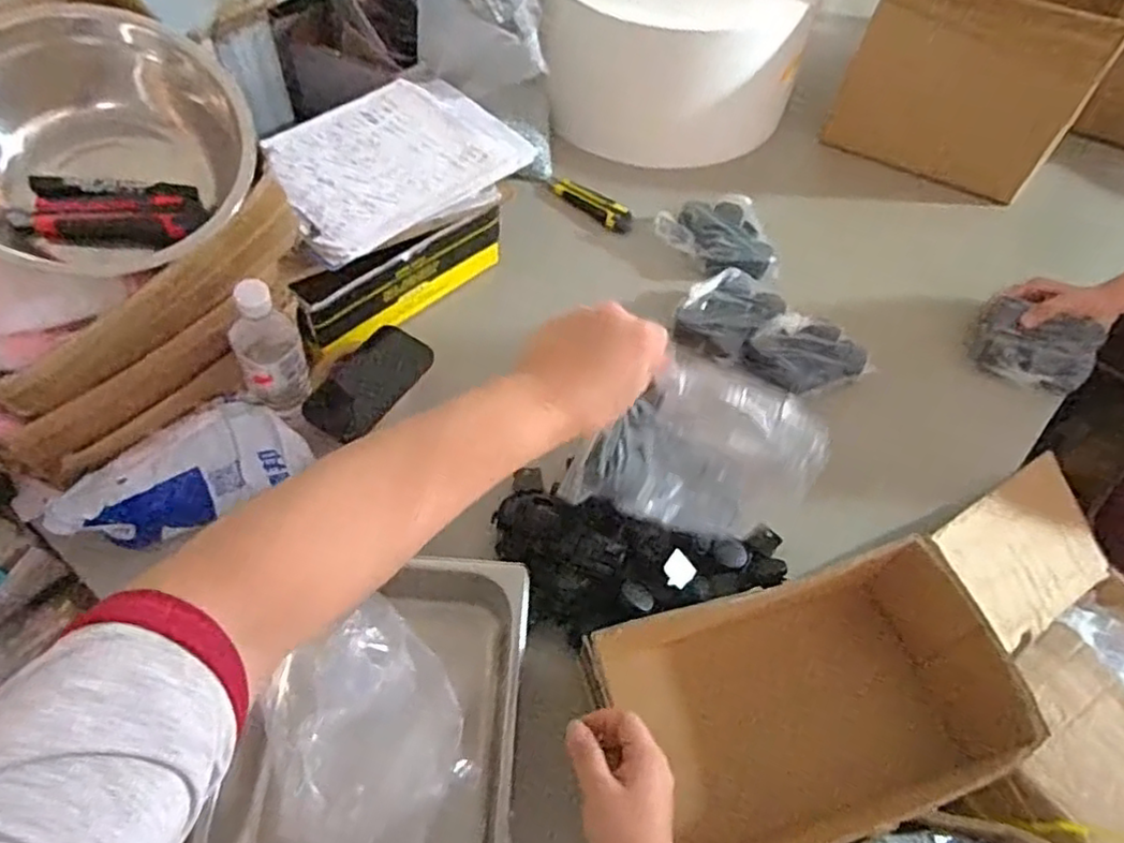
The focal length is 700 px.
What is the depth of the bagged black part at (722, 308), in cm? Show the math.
Edge pixels: (677, 344), (749, 274)
Real size parallel to the image plane ~ 13.3 cm
Apparent size = sqrt((749 - 677)**2 + (344 - 274)**2) = 100 px
Depth = focal length * real size / apparent size = 700 * 13.3 / 100 = 93.1 cm
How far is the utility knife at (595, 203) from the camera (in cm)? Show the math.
Edge pixels: (551, 179), (631, 228)
Real size parallel to the image plane ~ 13.9 cm
Apparent size = sqrt((631 - 551)**2 + (228 - 179)**2) = 94 px
Depth = focal length * real size / apparent size = 700 * 13.9 / 94 = 103.5 cm
